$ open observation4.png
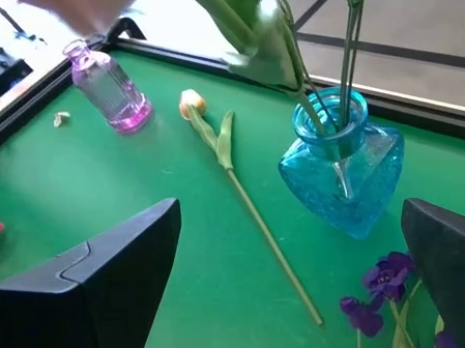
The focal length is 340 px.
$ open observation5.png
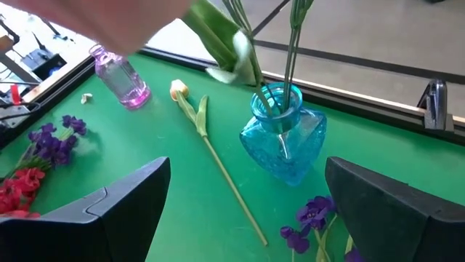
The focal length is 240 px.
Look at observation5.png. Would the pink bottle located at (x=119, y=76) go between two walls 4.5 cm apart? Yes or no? No
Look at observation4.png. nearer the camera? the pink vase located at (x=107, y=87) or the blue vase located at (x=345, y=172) The blue vase
